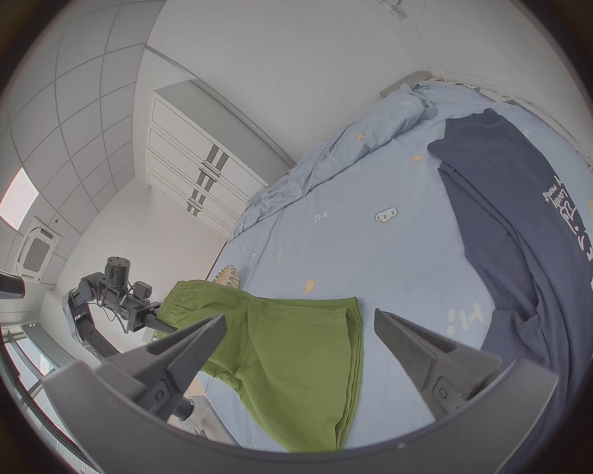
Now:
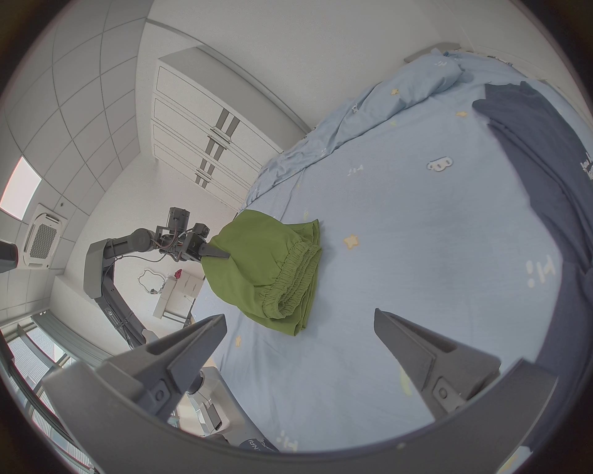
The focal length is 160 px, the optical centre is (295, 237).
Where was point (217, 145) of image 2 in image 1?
[208, 178]
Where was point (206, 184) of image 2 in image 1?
[197, 212]
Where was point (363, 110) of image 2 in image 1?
[333, 155]
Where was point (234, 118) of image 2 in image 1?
[224, 153]
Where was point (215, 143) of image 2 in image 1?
[206, 176]
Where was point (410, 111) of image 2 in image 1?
[373, 155]
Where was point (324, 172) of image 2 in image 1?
[297, 215]
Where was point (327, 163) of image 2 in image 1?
[301, 205]
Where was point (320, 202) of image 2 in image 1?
[291, 245]
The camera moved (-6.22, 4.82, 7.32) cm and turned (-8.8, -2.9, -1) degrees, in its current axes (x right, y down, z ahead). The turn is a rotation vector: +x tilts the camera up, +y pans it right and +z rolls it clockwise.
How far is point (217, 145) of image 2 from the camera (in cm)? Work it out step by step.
Same point in image 1: (208, 178)
Lens distortion: too large to triangulate
Estimated depth ≈ 143.7 cm
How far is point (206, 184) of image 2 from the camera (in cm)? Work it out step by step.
Same point in image 1: (197, 212)
Lens distortion: too large to triangulate
Estimated depth ≈ 213.2 cm
